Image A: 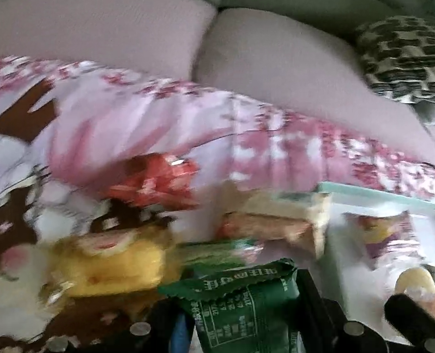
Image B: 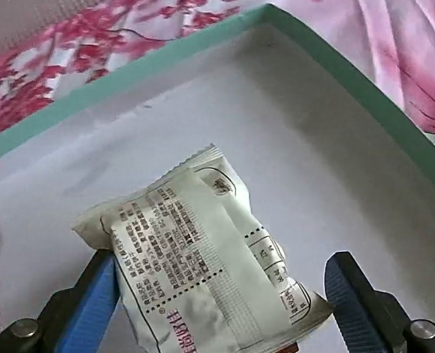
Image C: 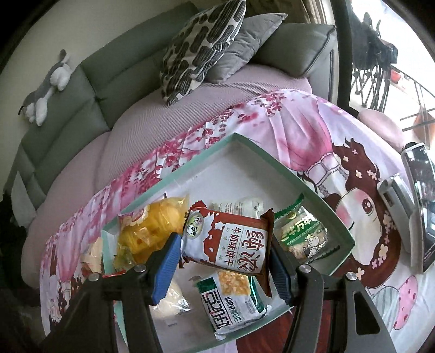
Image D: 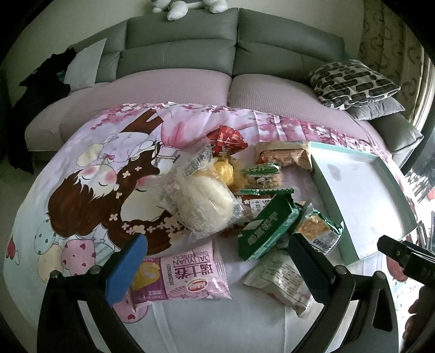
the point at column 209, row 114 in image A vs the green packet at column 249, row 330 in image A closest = The green packet at column 249, row 330 in image A
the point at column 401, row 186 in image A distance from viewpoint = 0.359 meters
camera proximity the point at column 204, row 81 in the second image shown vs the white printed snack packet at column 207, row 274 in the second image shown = The white printed snack packet at column 207, row 274 in the second image shown
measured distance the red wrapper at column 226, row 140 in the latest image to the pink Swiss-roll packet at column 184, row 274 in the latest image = 0.190 meters
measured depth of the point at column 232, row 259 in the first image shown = 0.190 meters
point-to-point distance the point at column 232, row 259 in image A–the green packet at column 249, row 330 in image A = 0.101 meters
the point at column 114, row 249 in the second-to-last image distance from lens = 0.240 meters
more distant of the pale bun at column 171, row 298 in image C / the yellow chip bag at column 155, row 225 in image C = The yellow chip bag
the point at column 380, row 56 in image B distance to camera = 0.204 meters
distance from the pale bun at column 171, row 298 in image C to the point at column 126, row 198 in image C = 0.233 meters
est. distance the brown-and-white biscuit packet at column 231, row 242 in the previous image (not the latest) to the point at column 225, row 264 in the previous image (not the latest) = 0.016 meters
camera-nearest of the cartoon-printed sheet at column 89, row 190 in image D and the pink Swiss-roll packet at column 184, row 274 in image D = The pink Swiss-roll packet
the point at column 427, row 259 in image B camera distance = 0.138 meters
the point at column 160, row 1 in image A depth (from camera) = 0.624 meters
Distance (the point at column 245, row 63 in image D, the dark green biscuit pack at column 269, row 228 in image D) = 0.979 meters
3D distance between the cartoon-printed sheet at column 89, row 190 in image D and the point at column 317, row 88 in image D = 0.835 meters
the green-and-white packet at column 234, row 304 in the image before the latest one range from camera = 0.130 meters
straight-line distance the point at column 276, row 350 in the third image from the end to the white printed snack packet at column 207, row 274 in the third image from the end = 0.031 meters
